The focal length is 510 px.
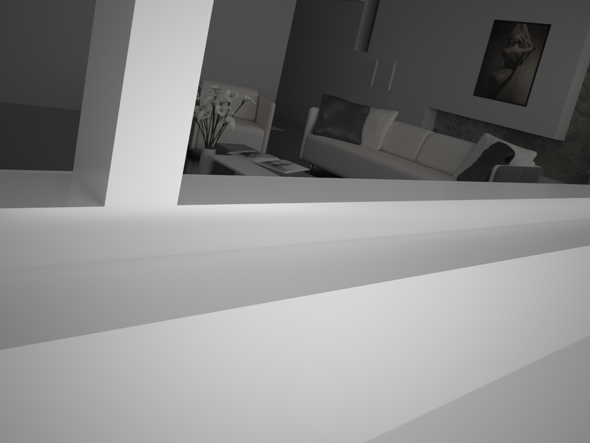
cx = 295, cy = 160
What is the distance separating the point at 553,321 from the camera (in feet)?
7.80

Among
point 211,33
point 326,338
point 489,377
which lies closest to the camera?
point 326,338

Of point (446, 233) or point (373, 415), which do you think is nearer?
point (446, 233)

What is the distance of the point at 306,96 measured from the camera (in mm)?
9344

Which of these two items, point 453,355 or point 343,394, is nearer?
point 343,394

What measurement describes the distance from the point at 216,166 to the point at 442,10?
4.62 metres

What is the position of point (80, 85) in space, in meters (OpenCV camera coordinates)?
(-2.51, -0.88, 5.93)

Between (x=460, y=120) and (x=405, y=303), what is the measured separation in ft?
20.1

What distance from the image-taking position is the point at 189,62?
0.52 m

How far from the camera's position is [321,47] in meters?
9.09

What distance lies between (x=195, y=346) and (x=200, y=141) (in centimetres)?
400

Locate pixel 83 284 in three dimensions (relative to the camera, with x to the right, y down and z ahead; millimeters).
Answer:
(-197, 115, 471)

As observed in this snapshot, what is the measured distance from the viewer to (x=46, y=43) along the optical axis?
559 cm

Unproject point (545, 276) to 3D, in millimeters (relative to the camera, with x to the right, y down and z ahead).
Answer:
(1067, 491, 2158)

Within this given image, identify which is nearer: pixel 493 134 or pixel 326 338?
pixel 326 338

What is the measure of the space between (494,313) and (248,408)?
1.13 meters

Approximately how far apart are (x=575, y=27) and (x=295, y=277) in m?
6.38

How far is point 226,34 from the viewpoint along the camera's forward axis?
22.7 ft

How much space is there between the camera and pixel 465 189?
1.05m

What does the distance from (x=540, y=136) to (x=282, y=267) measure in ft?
21.5

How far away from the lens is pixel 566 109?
5951 mm

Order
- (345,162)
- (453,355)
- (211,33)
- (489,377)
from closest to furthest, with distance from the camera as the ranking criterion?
(453,355) → (489,377) → (345,162) → (211,33)

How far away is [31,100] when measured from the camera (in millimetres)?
5659
